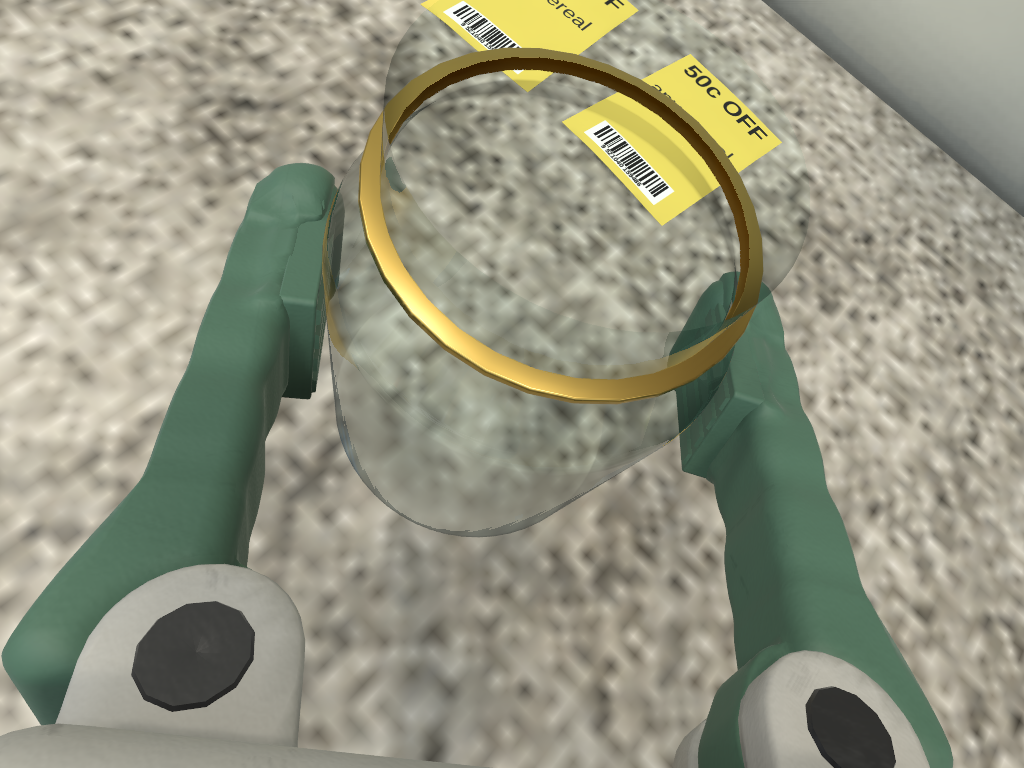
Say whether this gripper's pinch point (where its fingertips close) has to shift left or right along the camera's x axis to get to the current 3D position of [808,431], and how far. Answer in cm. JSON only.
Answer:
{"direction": "right", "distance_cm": 4.8}

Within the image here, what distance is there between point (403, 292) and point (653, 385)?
36mm

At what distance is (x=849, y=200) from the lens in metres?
0.32

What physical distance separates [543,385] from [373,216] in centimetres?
3.3

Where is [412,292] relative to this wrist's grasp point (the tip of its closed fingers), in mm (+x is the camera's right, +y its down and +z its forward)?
(-15, 10, -52)

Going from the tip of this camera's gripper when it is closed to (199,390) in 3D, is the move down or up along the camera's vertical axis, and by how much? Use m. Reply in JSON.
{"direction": "down", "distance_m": 0.023}

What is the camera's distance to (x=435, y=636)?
0.20 meters

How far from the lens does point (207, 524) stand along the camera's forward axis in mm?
65

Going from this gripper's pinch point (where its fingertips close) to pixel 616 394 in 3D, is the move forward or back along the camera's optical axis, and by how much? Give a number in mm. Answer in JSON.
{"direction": "back", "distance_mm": 51}

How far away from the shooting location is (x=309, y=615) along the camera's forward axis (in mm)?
189

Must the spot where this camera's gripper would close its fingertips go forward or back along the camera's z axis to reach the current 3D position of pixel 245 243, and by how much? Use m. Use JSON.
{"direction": "back", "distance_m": 0.032}

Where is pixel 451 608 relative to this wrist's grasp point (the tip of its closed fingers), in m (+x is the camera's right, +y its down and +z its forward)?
(-0.022, 0.095, 0.065)

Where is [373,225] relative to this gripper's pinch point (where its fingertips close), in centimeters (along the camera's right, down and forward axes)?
(-2.1, 0.0, -5.0)

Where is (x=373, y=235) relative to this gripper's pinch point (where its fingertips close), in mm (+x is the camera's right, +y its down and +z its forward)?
(-21, 2, -50)

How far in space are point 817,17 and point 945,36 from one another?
70 mm

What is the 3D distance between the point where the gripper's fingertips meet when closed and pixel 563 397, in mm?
58

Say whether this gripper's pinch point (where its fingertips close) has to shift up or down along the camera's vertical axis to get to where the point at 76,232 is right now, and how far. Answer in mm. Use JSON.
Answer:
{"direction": "up", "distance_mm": 32}

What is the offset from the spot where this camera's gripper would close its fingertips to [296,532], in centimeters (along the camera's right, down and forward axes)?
(-7.1, 7.0, 6.3)

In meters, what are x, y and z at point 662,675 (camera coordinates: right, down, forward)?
(0.050, 0.098, 0.206)

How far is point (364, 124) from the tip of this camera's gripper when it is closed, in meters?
0.17
